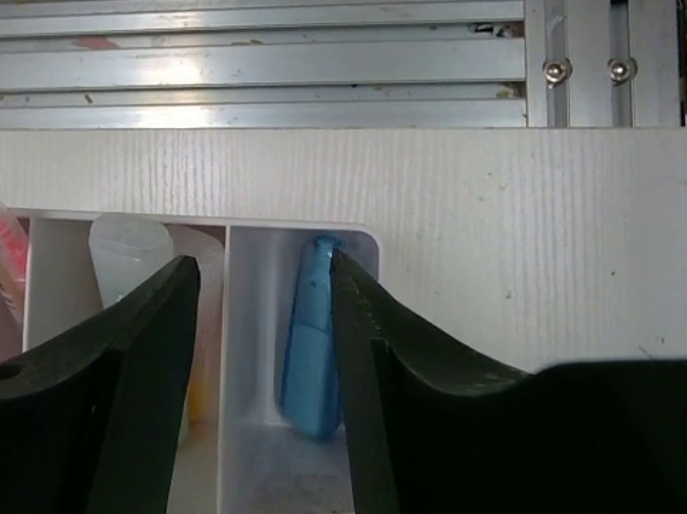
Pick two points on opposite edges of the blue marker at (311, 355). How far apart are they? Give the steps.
Actual size ≈ 8.1 cm
Endpoints: (311, 437), (312, 241)
Size in the image = √((312 − 311)² + (437 − 241)²) = 196 px
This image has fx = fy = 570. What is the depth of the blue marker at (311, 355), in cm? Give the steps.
Distance from the camera = focal length × actual size / size in the image = 570 × 8.1 / 196 = 23.6 cm
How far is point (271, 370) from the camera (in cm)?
25.1
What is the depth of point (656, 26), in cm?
26.3
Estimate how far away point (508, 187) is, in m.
0.25
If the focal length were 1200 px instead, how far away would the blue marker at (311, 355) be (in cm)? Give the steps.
Distance from the camera = focal length × actual size / size in the image = 1200 × 8.1 / 196 = 49.6 cm
